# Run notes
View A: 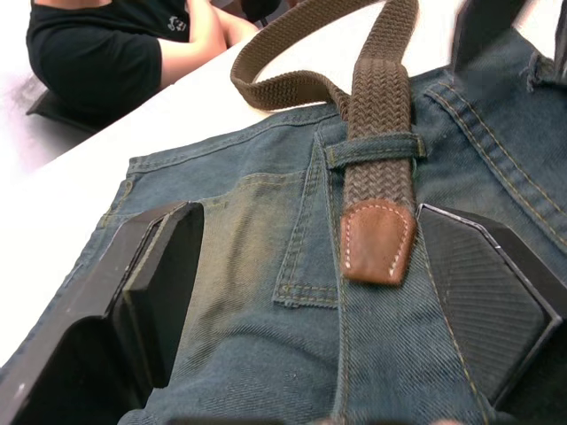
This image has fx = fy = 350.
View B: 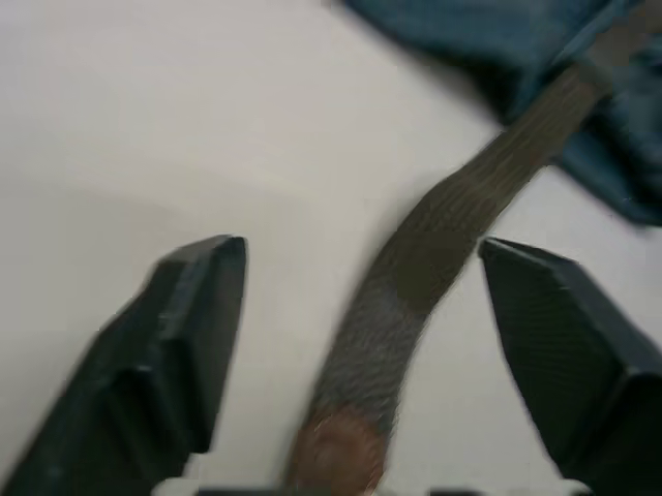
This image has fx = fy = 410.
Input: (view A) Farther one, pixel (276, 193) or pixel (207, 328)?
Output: Pixel (276, 193)
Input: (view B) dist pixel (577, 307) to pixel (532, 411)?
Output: 25mm
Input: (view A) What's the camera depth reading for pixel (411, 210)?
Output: 132mm
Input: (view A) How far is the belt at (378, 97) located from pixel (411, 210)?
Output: 66mm
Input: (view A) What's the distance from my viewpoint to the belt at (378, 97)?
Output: 168mm
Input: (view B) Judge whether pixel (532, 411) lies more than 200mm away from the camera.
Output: No
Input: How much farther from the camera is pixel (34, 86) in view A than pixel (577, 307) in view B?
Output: 724mm
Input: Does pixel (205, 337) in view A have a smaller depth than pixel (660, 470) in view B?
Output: No
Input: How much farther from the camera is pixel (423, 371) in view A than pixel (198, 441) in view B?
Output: 27mm
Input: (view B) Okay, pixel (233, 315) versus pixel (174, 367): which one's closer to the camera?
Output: Pixel (174, 367)
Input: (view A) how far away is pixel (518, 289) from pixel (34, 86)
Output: 998mm
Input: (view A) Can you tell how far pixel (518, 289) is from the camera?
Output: 62mm
